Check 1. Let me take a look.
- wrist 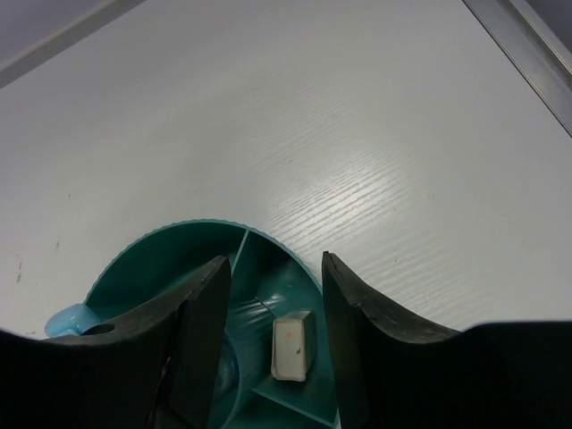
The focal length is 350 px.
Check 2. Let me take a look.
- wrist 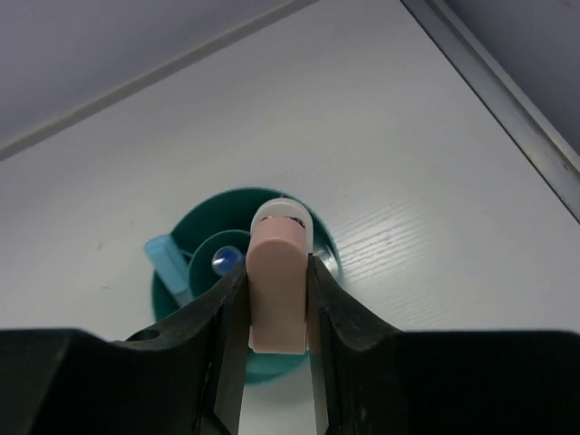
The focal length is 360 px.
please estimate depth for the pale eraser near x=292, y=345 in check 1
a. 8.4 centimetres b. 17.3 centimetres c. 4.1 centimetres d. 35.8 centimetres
b.
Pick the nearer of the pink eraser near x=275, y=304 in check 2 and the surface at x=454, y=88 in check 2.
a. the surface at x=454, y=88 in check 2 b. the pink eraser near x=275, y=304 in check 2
b.
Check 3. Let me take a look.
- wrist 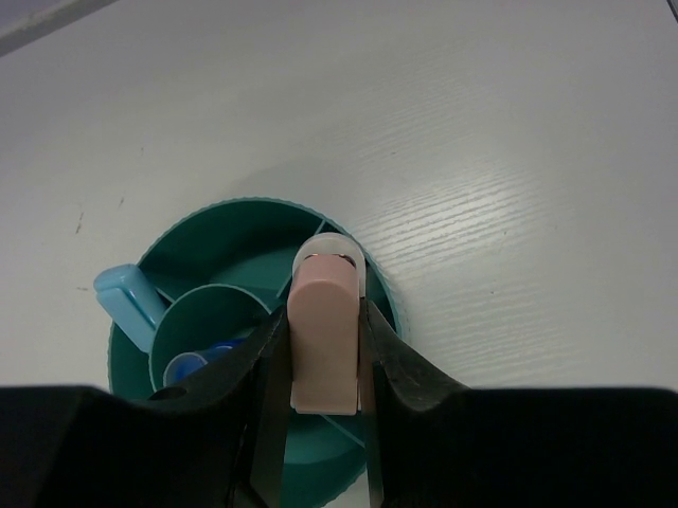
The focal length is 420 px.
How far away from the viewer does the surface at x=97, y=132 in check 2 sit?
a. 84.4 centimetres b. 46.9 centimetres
b.
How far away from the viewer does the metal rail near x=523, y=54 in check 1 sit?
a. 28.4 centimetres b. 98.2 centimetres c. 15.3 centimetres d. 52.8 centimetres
a.
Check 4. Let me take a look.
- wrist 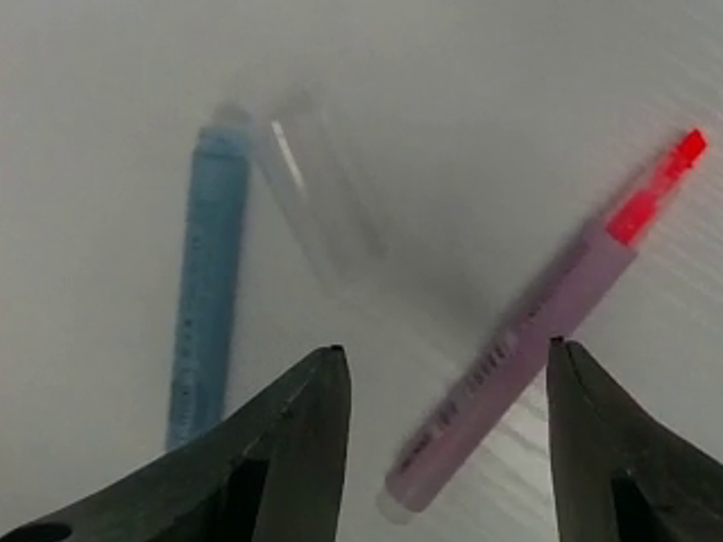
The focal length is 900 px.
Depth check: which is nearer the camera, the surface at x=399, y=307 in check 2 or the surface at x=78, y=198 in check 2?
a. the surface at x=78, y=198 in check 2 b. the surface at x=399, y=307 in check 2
b.
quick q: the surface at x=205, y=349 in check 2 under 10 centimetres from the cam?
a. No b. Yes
b.
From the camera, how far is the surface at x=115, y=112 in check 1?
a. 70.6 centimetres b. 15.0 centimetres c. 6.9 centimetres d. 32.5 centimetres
d.
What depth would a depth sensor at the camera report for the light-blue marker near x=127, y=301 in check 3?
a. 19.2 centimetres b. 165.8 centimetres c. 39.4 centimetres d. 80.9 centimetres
a.
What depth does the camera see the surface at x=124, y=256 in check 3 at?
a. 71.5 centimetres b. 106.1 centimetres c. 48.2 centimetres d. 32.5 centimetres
d.
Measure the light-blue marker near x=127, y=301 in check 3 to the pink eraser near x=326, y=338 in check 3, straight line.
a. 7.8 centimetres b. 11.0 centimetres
b.
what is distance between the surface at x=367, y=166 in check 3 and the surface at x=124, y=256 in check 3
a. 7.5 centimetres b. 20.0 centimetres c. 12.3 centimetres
b.
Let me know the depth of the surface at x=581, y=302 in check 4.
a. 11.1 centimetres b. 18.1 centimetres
b.
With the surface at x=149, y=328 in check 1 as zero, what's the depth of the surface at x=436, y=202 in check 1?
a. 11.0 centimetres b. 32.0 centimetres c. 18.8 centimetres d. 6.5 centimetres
c.
